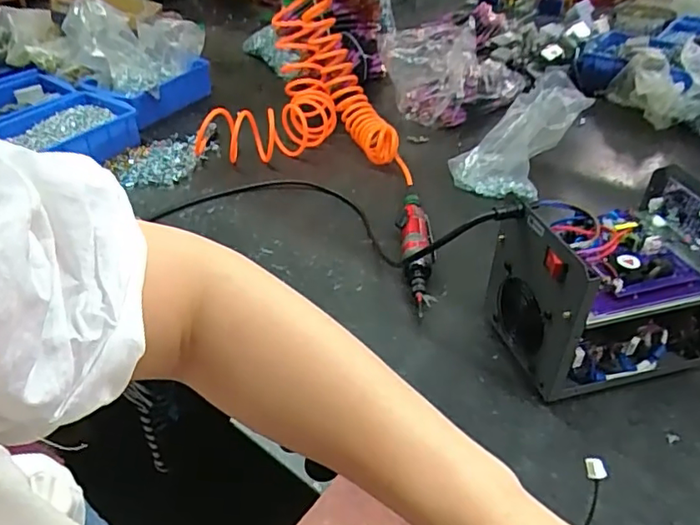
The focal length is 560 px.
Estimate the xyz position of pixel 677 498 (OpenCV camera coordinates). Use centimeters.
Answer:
(31.5, 22.9, 56.6)

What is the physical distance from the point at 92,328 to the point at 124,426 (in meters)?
1.059

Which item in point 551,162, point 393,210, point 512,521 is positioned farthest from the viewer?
point 551,162

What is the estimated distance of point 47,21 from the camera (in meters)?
1.235

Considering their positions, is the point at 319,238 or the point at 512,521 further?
the point at 319,238

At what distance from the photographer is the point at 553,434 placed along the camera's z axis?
61.8cm

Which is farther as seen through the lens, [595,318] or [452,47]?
[452,47]

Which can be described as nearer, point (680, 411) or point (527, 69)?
point (680, 411)

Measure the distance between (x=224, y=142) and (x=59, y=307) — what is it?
94.7 cm

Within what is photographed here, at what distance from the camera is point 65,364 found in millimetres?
200

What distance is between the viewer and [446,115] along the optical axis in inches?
46.50

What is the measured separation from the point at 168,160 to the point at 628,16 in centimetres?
137.1

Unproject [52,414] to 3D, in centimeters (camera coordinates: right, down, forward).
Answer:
(-11.3, 5.7, 20.6)

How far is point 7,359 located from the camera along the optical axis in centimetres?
16.5

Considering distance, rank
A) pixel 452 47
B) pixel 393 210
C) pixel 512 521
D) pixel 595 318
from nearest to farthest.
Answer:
pixel 512 521 → pixel 595 318 → pixel 393 210 → pixel 452 47

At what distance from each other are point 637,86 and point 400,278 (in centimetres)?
79.5

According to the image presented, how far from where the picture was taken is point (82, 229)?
214 millimetres

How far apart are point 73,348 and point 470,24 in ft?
4.446

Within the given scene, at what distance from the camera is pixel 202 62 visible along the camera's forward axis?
4.121 feet

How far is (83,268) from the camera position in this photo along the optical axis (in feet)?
0.699

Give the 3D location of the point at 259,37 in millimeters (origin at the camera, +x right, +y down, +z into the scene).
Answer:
(-235, -579, 1442)

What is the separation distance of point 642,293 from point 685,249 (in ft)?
0.279

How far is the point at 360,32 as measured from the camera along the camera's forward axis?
141.8cm
